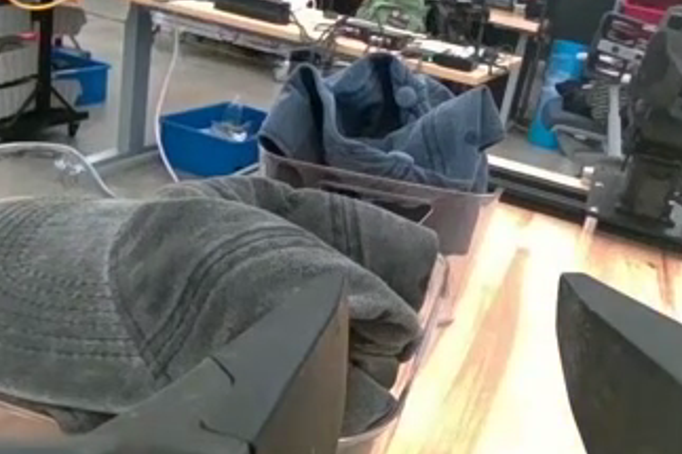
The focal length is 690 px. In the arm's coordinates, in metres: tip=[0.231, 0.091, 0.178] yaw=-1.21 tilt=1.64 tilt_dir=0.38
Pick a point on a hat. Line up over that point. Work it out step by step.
Hat: pixel (81, 296)
Spot straight below the gripper: below the image
Error right in the image: about -0.104 m
Error up in the image: about 0.110 m
Image right, in the arm's axes = (cos(yaw), sin(yaw)) = (cos(-1.21), sin(-1.21)) = (0.353, -0.936)
Image up, in the arm's axes = (-sin(yaw), cos(yaw)) = (0.936, 0.353)
Move = error right * image right + error up * image up = -0.104 * (0.353, -0.936) + 0.110 * (0.936, 0.353) = (0.066, 0.136) m
Target = tip + move = (0.231, 0.091) + (0.066, 0.136) = (0.297, 0.227) m
Distance to move = sqrt(0.066^2 + 0.136^2) = 0.151 m
Already lined up (within 0.02 m)? 0.151 >= 0.02, so no
